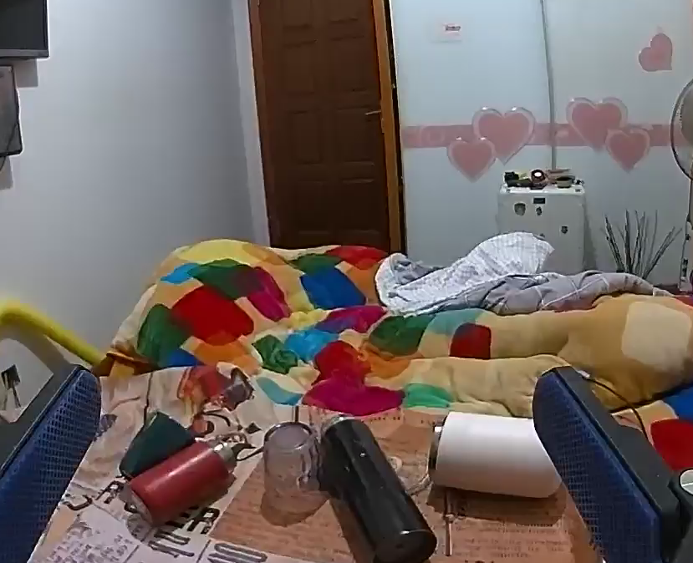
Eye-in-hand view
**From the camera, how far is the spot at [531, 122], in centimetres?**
~209.7 centimetres.

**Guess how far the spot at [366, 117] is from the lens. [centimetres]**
~288.2 centimetres.

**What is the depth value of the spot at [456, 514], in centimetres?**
~49.0 centimetres.

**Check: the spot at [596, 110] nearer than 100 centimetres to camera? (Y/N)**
N.

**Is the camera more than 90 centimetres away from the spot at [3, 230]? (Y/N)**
Y.

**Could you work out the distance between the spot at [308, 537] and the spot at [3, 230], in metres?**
~1.421 metres.

